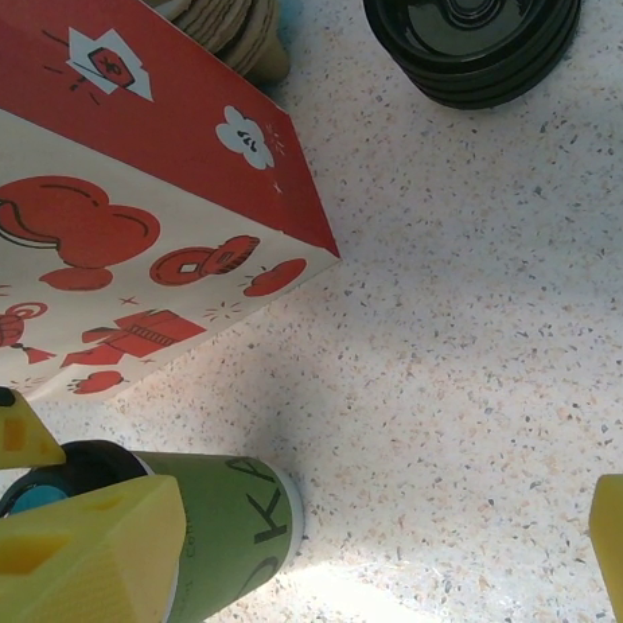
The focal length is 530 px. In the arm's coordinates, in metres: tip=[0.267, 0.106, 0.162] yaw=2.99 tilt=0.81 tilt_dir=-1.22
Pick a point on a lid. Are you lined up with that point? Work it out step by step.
Lid: at (448, 24)
Going straight down, the gripper lands at: (545, 457)
Error right in the picture ≈ -0.020 m
Error up in the picture ≈ 0.192 m
Picture right, in the arm's axes = (cos(yaw), sin(yaw)) = (cos(2.99), sin(2.99)) = (-0.989, 0.151)
Picture up, in the arm's axes = (-sin(yaw), cos(yaw)) = (-0.151, -0.989)
Move = error right × picture right + error up × picture up = -0.020 × (-0.989, 0.151) + 0.192 × (-0.151, -0.989) = (-0.009, -0.193) m
Goal = tip + move = (0.267, 0.106) + (-0.009, -0.193) = (0.258, -0.087) m
Distance to move = √((-0.009)² + (-0.193)²) = 0.193 m
Lined up (within 0.02 m)? 0.193 ≥ 0.02, so no
